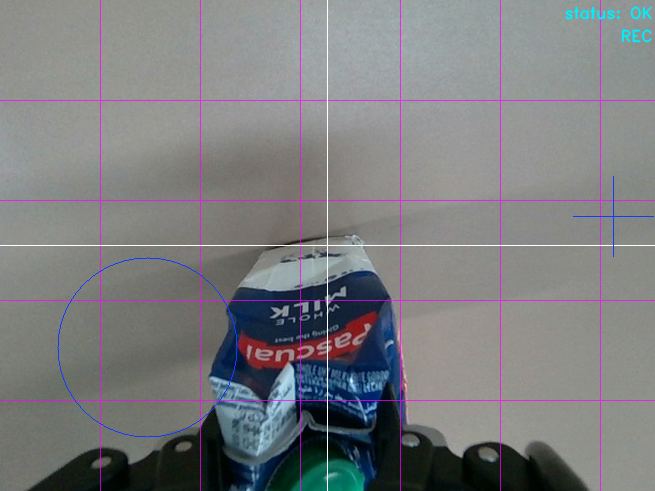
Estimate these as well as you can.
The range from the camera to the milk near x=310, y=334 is 162 millimeters.
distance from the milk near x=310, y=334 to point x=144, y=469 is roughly 69 millimeters
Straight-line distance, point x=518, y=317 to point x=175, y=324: 263 millimeters.
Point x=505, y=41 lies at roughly 271 millimeters from the camera.
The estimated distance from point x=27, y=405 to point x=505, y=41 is 437 millimeters.
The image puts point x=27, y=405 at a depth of 338 millimeters.
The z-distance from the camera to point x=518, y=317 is 332 millimeters.
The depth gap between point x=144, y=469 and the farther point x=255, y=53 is 155 millimeters.
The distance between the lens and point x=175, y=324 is 322 millimeters.
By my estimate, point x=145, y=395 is 340 millimeters from the camera.
